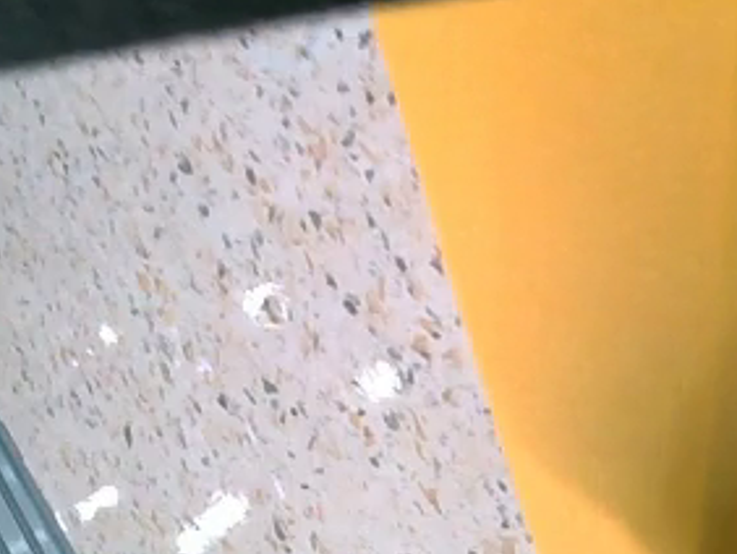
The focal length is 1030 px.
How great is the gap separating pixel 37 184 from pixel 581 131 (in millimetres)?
158

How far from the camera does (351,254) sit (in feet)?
0.437

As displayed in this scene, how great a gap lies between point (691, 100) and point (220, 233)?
9.2cm

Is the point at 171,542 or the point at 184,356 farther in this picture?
the point at 171,542

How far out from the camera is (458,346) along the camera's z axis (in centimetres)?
12.0

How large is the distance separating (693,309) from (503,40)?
33 mm

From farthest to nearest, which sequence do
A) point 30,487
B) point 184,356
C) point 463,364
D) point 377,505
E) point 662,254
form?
1. point 30,487
2. point 184,356
3. point 377,505
4. point 463,364
5. point 662,254

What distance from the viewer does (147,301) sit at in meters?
0.191

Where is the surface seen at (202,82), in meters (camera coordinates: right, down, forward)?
(-0.025, -0.029, 0.155)

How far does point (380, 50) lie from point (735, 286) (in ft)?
0.171

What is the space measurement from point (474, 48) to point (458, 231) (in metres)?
0.021

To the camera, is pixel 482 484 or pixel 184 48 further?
pixel 184 48

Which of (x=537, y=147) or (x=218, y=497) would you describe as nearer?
(x=537, y=147)

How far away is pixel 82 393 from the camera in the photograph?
233 mm

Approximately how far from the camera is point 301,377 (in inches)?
5.95

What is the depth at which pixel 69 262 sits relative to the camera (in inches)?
8.68

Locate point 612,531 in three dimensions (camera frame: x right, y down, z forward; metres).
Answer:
(0.026, 0.027, 0.105)

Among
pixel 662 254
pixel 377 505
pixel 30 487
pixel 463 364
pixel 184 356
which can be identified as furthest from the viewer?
pixel 30 487

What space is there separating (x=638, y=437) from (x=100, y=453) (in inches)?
6.28

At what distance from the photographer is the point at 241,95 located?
0.147 metres

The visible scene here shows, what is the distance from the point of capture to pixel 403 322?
0.127m

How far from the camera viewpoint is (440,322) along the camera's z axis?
4.78 inches

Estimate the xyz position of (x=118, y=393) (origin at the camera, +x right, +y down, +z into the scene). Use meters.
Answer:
(-0.051, 0.024, 0.214)
